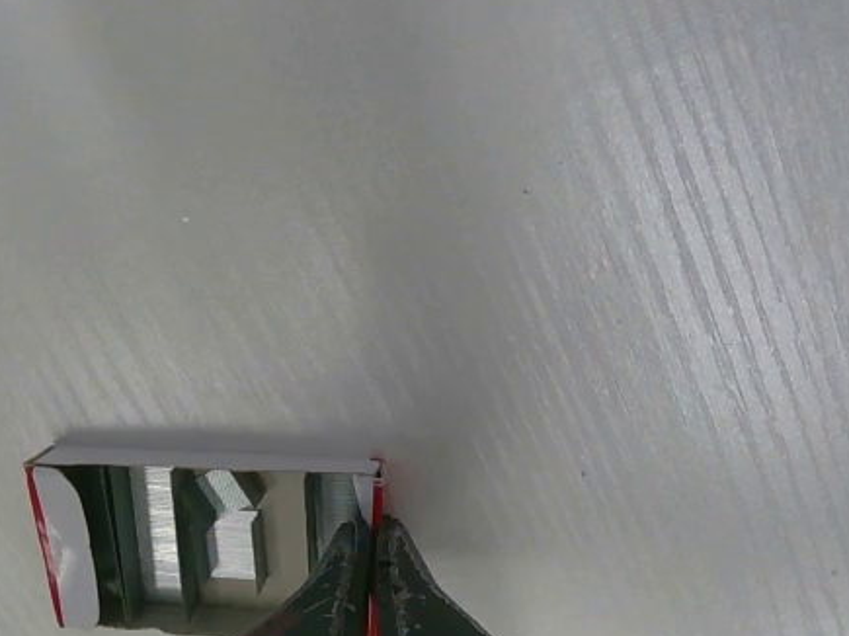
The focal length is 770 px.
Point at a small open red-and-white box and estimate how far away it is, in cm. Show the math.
Pixel: (61, 527)
Edge pixels: (195, 632), (206, 449)
Size in the image = √((206 - 195)² + (632 - 449)²) = 183 px
Real size ≈ 3.8 cm
Depth = focal length · real size / size in the image = 770 · 3.8 / 183 = 16.0 cm
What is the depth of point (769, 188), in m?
0.12
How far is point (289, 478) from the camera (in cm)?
14.6
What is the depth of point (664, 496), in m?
0.14
